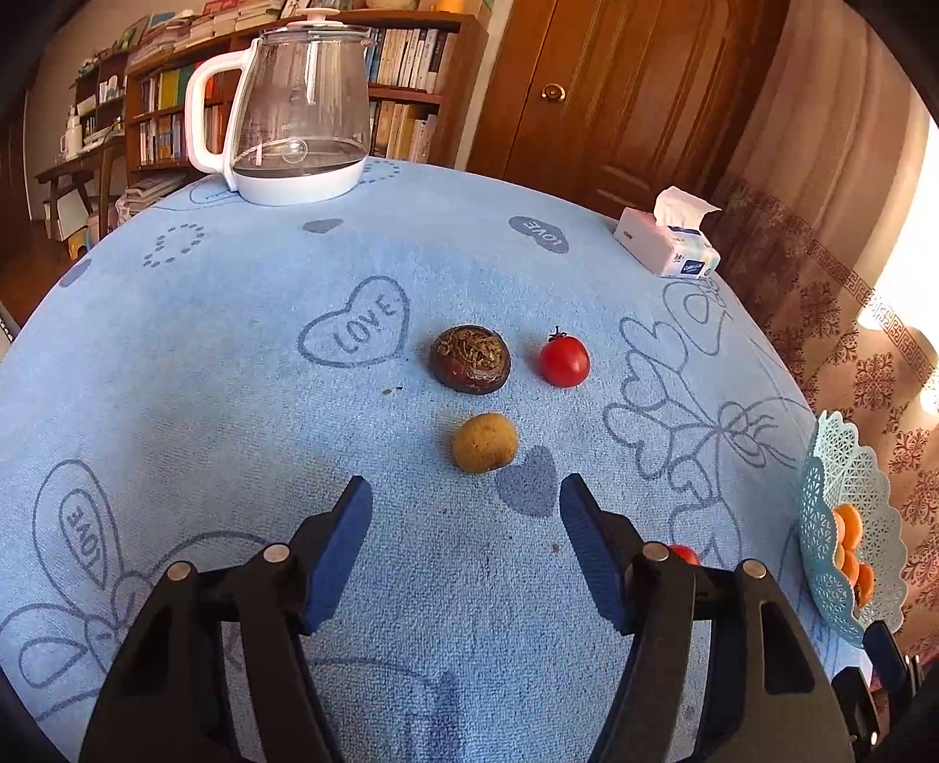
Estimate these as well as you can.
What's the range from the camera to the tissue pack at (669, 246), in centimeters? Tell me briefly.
The depth of the tissue pack at (669, 246) is 33.4 centimeters.
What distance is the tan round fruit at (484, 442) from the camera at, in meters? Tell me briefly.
From the lens, the tan round fruit at (484, 442) is about 0.144 meters away.
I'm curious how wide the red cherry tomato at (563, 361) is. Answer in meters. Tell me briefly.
The estimated width of the red cherry tomato at (563, 361) is 0.031 meters.
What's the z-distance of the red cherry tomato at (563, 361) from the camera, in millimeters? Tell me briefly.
The distance from the camera to the red cherry tomato at (563, 361) is 193 millimeters.
